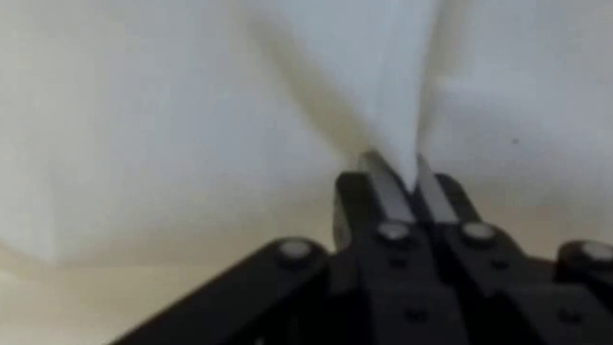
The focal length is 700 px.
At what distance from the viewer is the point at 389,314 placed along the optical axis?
0.10 meters

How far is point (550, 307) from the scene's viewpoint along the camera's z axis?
0.10m

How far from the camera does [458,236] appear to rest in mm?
132

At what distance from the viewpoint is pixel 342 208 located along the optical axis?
0.501 feet

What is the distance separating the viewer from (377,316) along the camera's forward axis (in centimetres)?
10.2

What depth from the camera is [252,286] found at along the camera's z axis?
112mm

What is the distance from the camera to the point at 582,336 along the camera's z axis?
3.89 inches

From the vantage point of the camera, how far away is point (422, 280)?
0.373 feet

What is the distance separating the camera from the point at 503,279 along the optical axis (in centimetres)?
11.9
